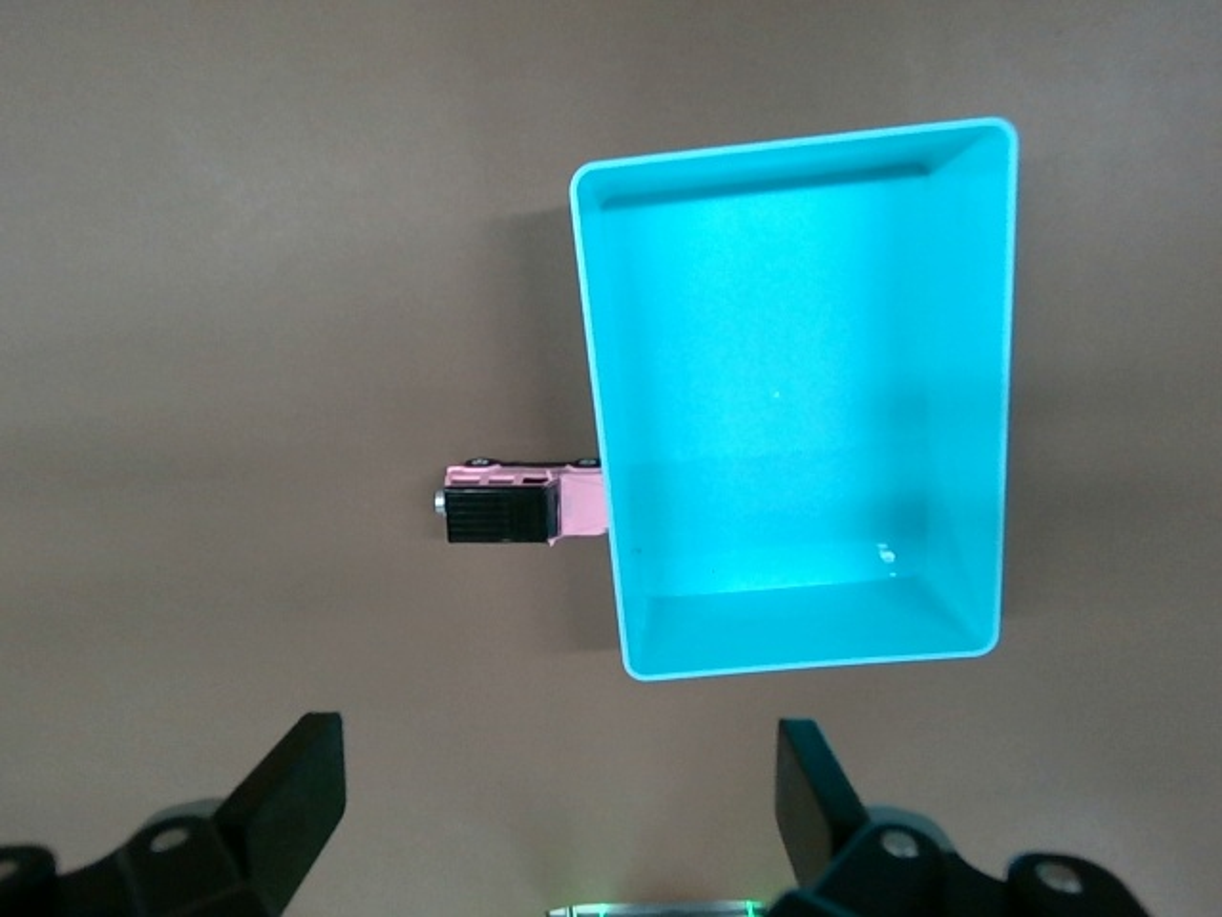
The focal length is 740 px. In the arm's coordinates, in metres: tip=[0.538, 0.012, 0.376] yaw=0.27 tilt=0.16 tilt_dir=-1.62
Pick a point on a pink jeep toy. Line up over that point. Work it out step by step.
Pink jeep toy: at (493, 501)
Spot straight below the gripper: (620, 412)
Error right in the picture ≈ -0.089 m
Error up in the picture ≈ -0.062 m
Picture right, in the arm's axes = (cos(yaw), sin(yaw)) = (cos(0.27), sin(0.27)) = (0.964, 0.267)
Picture up, in the arm's axes = (-sin(yaw), cos(yaw)) = (-0.267, 0.964)
Move = error right · picture right + error up · picture up = -0.089 · (0.964, 0.267) + (-0.062) · (-0.267, 0.964) = (-0.069, -0.084) m
Target = tip + move = (0.538, 0.012) + (-0.069, -0.084) = (0.469, -0.072) m
Distance to move = √((-0.069)² + (-0.084)²) = 0.109 m
Lined up already (within 0.02 m)? 0.109 ≥ 0.02, so no
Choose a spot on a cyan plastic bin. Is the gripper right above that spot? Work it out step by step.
Cyan plastic bin: at (795, 300)
Spot straight below the gripper: (620, 412)
Error right in the picture ≈ 0.122 m
Error up in the picture ≈ 0.071 m
Picture right, in the arm's axes = (cos(yaw), sin(yaw)) = (cos(0.27), sin(0.27)) = (0.964, 0.267)
Picture up, in the arm's axes = (-sin(yaw), cos(yaw)) = (-0.267, 0.964)
Move = error right · picture right + error up · picture up = 0.122 · (0.964, 0.267) + 0.071 · (-0.267, 0.964) = (0.099, 0.101) m
Target = tip + move = (0.538, 0.012) + (0.099, 0.101) = (0.637, 0.113) m
Distance to move = √(0.099² + 0.101²) = 0.141 m
Lined up (within 0.02 m)? 0.141 ≥ 0.02, so no
